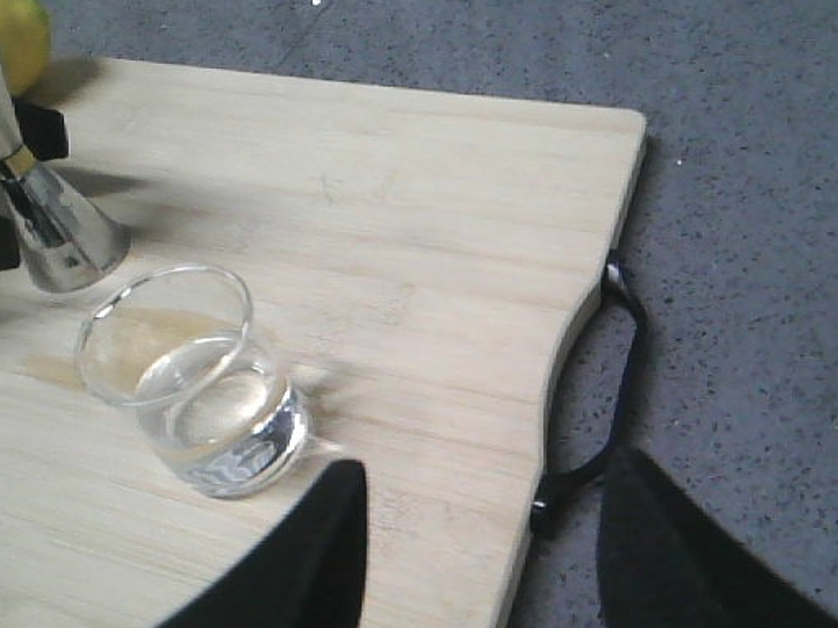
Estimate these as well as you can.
To get the jigger more centred, should the arm rotate the camera a bit left?

yes

In the camera's view, which way, right or left, should the lemon be pushed to move it away from the gripper?

left

Should a centred tool travel away from or towards the right side of the frame to grab the lemon?

away from

Which direction of camera yaw, left or right, would take the jigger farther from the middle of the image?

right

